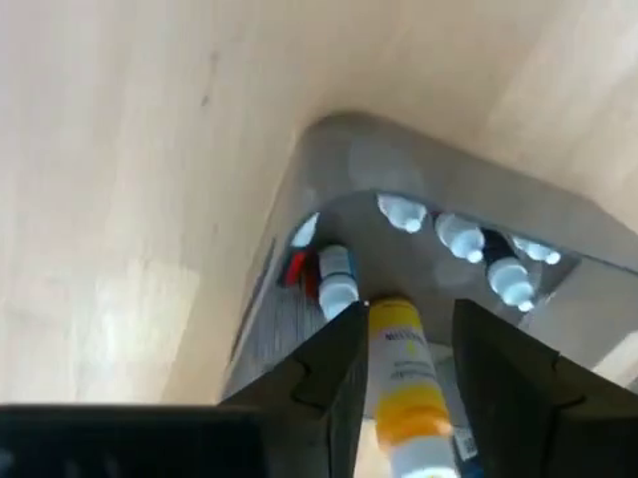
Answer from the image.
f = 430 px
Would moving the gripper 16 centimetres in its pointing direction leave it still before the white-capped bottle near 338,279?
no

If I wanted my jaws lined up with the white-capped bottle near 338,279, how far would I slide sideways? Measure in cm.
left by 2.6 centimetres

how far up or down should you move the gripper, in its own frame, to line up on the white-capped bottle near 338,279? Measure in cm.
down by 2.5 centimetres

